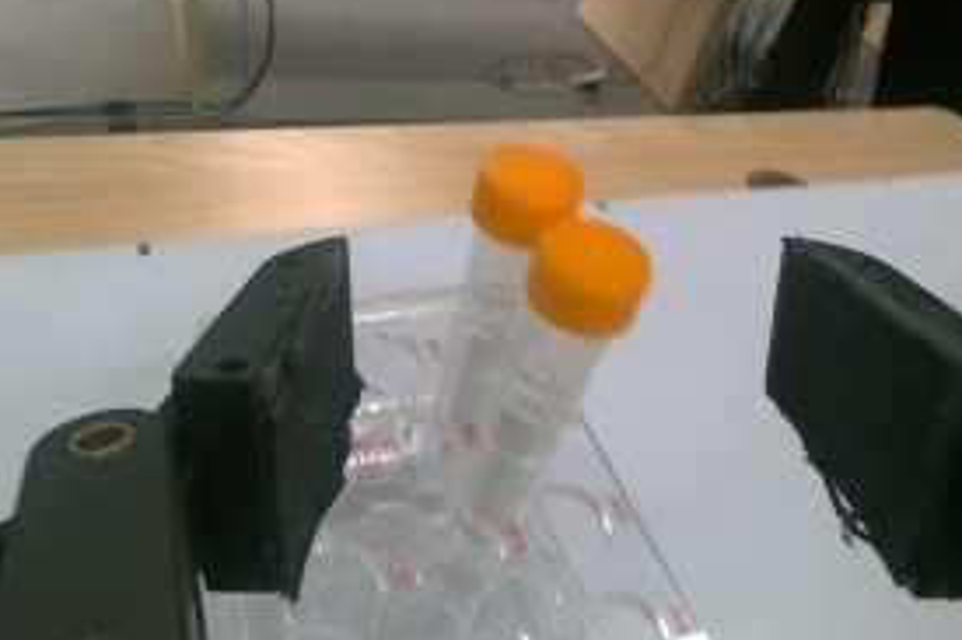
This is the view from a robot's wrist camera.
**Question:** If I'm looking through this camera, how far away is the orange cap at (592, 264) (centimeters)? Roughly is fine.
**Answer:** ~13 cm

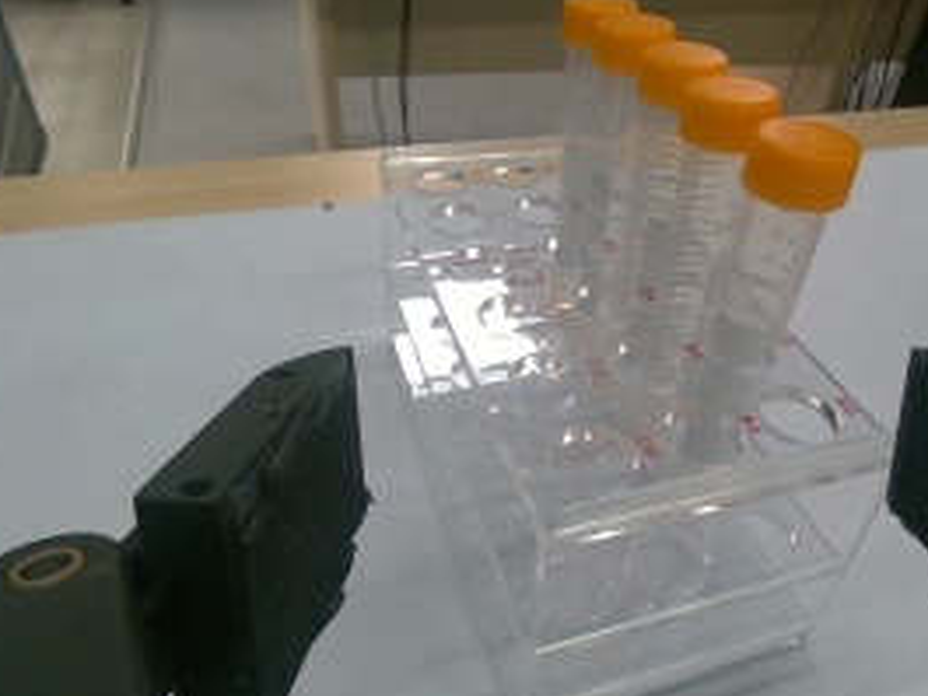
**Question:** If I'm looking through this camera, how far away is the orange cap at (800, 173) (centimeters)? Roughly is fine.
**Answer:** ~14 cm

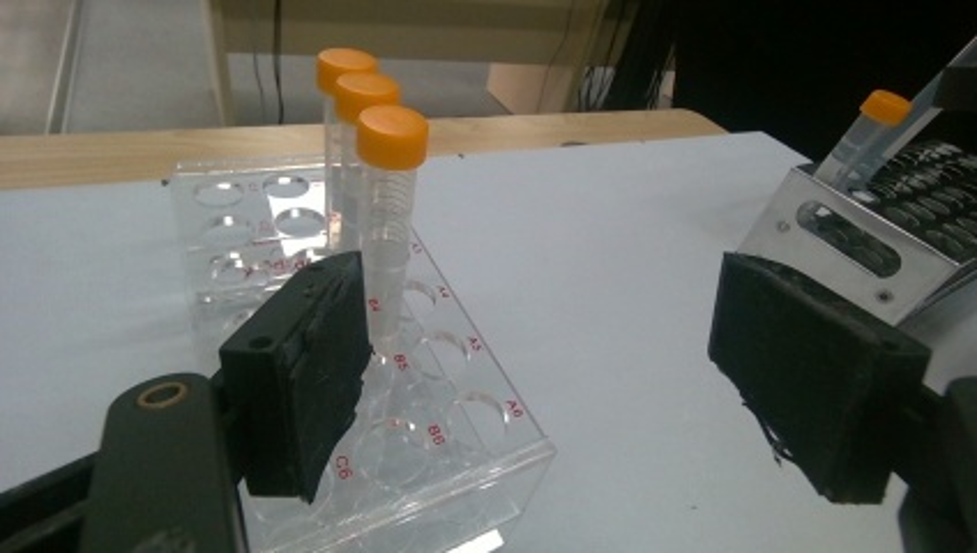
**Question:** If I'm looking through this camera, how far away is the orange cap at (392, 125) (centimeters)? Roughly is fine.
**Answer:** ~14 cm

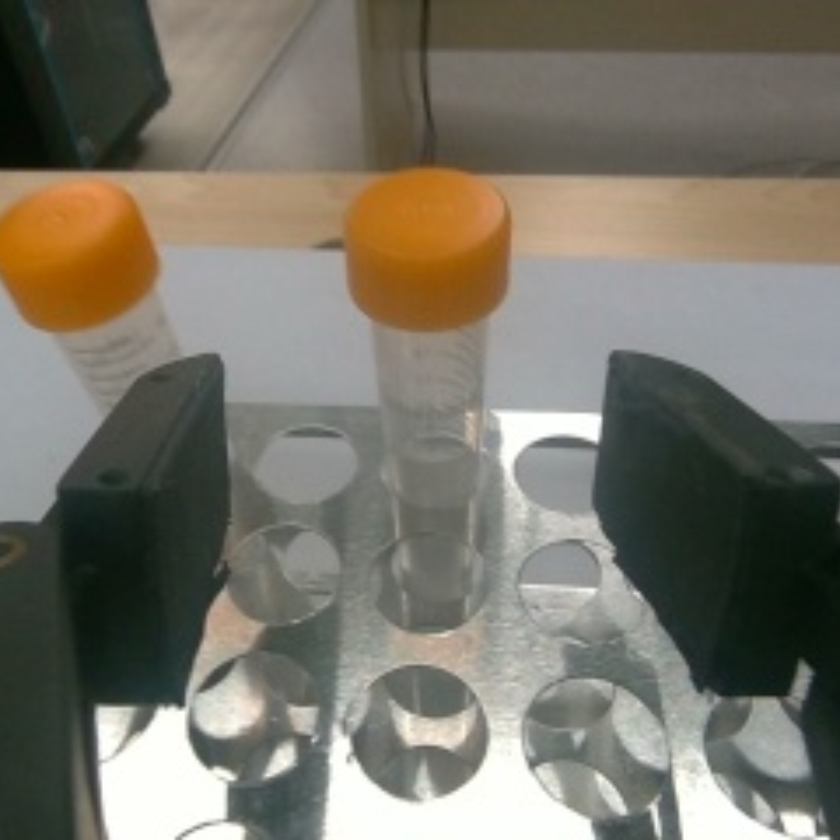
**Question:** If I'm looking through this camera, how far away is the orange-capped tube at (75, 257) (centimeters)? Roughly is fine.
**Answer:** ~10 cm

